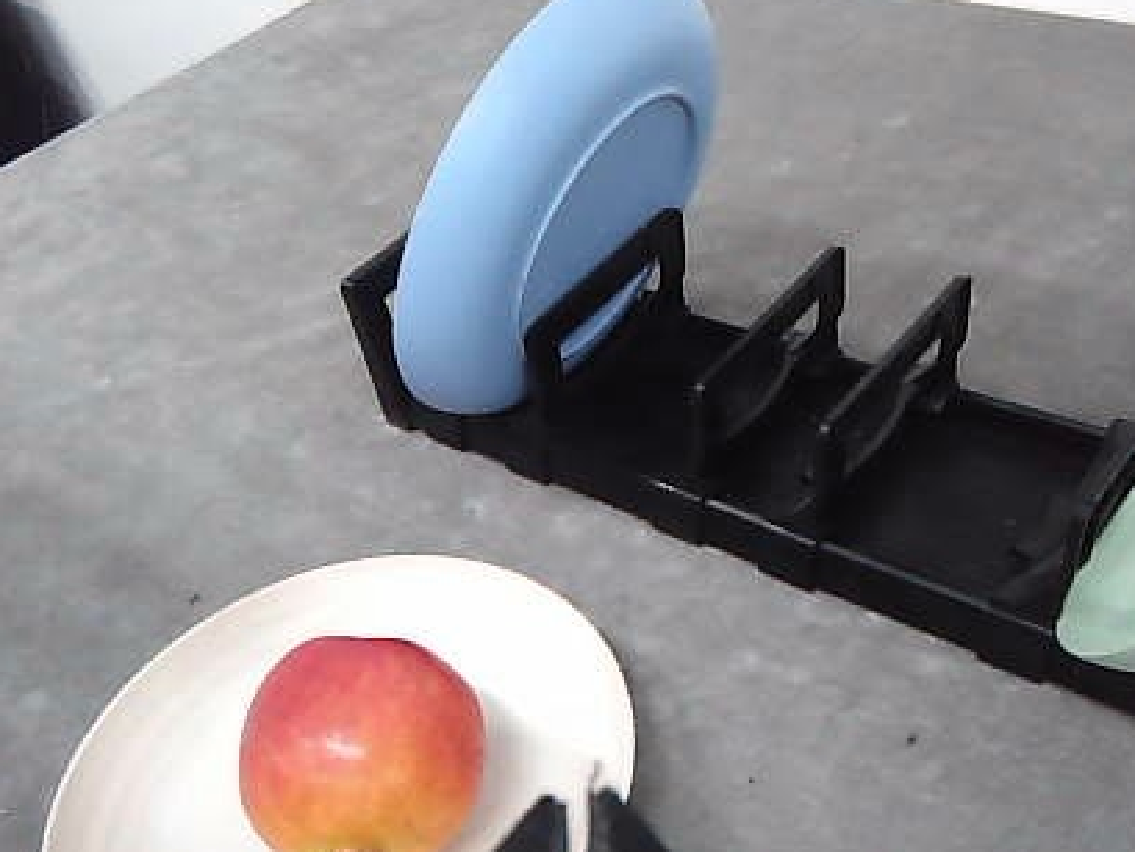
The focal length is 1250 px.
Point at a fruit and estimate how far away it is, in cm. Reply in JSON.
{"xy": [362, 750], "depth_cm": 38.4}
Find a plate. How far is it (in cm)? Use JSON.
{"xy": [148, 831], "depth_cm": 43.7}
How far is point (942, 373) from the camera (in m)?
0.51
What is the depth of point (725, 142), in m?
0.74
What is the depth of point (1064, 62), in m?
0.74
